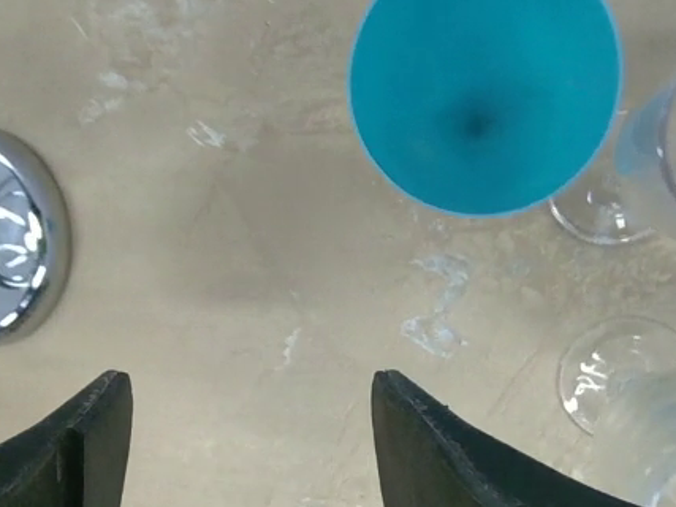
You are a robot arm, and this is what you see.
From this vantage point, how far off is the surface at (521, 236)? 38.3 cm
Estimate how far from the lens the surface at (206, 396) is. 42.1 cm
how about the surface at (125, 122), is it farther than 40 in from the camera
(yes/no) No
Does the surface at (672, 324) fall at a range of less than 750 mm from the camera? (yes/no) Yes
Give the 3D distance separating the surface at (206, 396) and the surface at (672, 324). 26.3 cm
